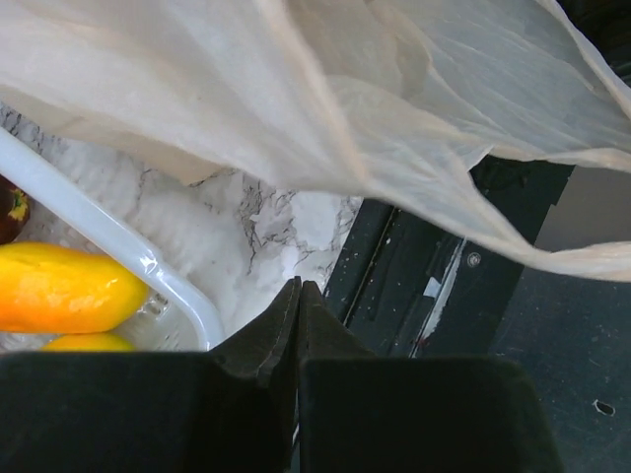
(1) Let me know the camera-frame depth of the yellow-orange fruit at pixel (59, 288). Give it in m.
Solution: 0.227 m
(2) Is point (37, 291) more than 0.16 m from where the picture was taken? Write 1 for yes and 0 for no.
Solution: 1
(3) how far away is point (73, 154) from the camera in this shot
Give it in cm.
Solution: 27.4 cm
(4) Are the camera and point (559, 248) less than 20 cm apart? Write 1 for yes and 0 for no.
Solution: 0
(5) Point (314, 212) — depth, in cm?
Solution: 30.2 cm
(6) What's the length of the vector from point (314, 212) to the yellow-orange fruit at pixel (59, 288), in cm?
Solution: 17.5 cm
